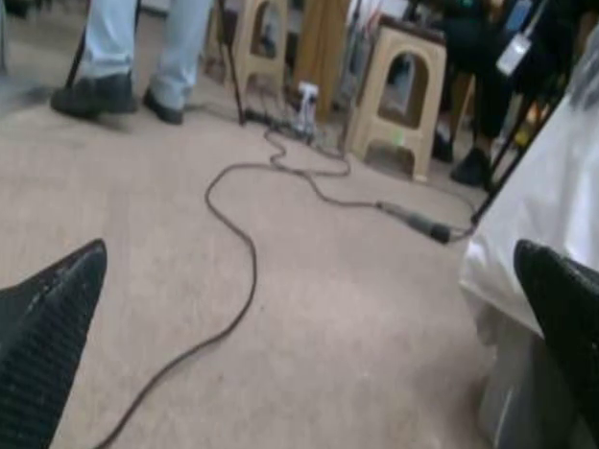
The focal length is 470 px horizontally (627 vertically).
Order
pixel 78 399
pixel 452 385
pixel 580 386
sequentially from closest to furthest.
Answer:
pixel 580 386 → pixel 78 399 → pixel 452 385

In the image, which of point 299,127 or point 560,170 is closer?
point 560,170

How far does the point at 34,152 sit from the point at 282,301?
661 millimetres

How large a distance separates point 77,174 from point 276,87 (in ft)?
4.968

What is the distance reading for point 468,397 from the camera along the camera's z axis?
867 mm

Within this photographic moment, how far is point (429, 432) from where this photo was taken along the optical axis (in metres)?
0.752

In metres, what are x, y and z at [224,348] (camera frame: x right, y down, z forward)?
(-0.121, 0.150, 0.739)

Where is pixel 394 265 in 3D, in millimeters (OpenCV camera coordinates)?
(247, 82, 1245)

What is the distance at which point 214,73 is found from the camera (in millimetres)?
2366

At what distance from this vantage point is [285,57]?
2.434 metres

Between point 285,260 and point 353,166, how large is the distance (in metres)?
0.897

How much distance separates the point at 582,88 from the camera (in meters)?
0.695

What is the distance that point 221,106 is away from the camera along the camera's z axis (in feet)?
6.527

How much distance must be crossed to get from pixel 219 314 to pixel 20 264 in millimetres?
330

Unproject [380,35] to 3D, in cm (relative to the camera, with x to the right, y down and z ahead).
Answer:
(30.6, -54.0, 181.4)

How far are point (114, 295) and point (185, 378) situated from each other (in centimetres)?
18.2

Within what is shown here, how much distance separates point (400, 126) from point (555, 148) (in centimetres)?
118.9

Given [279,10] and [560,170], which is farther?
[279,10]

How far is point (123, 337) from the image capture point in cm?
67.8

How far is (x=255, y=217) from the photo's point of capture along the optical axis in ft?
3.891

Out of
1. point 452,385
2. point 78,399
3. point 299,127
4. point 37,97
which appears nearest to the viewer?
point 78,399

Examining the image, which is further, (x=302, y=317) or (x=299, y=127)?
(x=299, y=127)

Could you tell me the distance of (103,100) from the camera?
136.9cm
